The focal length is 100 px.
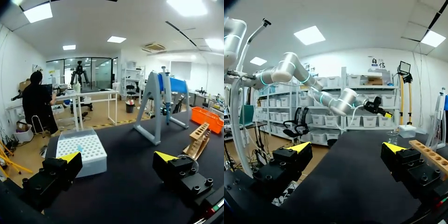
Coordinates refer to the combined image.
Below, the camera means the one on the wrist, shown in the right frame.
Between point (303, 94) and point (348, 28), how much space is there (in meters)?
2.114

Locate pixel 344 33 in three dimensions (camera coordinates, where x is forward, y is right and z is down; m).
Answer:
(1.735, 0.140, -1.808)

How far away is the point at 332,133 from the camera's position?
2.197 m

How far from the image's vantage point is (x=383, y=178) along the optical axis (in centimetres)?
22.3

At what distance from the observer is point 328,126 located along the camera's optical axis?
6.814 feet

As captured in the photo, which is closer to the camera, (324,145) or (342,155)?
(342,155)

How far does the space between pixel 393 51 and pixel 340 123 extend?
2.480 m

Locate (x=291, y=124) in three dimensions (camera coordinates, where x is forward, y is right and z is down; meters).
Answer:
(2.392, -1.176, 0.326)

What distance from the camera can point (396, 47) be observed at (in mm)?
1944

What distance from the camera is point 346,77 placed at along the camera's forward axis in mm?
1966

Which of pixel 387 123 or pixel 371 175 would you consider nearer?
pixel 371 175

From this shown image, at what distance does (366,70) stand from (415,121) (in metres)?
1.919

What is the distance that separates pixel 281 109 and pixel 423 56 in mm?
4958

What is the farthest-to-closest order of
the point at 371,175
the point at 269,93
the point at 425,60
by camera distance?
the point at 269,93
the point at 425,60
the point at 371,175

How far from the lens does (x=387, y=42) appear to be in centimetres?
180.8

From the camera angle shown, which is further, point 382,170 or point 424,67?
point 424,67

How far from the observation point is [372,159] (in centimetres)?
34.9

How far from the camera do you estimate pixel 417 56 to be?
1.804 metres

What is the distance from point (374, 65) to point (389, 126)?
1578 millimetres

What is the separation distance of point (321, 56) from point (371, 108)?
2.742 metres

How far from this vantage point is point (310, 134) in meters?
2.249

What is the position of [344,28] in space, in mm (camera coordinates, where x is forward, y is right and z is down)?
(1552, 123, -1803)

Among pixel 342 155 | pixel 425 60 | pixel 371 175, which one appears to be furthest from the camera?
pixel 425 60
